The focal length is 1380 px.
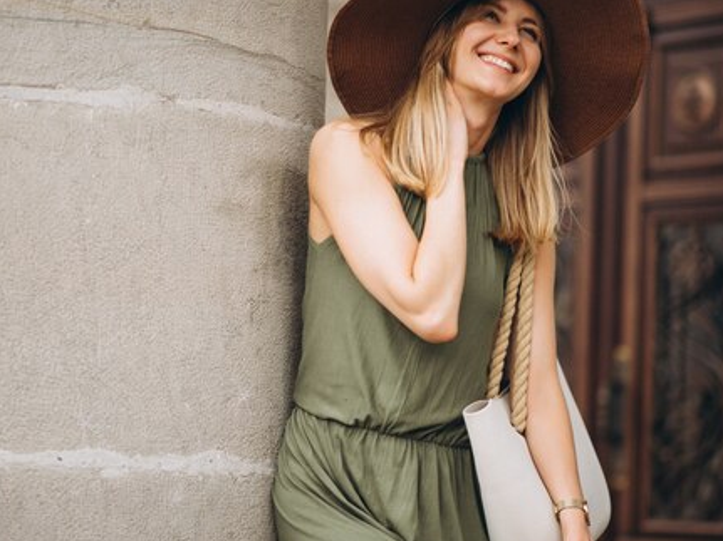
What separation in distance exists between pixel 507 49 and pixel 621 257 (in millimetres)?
2921

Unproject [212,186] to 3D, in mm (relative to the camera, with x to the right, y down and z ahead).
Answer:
(-252, -142, 2333)

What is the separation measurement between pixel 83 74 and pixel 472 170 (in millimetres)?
719

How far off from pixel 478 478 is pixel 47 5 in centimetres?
107

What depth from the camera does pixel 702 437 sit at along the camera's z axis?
16.6 feet

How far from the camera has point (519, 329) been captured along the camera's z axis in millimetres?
2512

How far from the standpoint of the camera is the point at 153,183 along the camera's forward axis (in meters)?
2.27

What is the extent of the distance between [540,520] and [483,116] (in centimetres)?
72

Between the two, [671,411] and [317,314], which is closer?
[317,314]

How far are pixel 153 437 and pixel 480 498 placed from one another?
0.61 m

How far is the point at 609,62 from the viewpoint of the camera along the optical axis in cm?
261

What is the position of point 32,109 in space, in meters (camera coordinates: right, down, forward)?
(-0.52, -0.26, 2.20)

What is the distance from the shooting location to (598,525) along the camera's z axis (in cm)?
255

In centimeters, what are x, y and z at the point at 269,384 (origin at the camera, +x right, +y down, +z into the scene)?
(-16, 20, 241)

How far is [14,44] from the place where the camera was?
2212mm

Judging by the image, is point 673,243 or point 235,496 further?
point 673,243

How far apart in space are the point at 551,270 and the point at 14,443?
3.39ft

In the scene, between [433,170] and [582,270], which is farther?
[582,270]

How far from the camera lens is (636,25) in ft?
8.37

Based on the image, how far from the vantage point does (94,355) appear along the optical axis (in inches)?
86.7

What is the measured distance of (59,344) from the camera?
7.17 ft
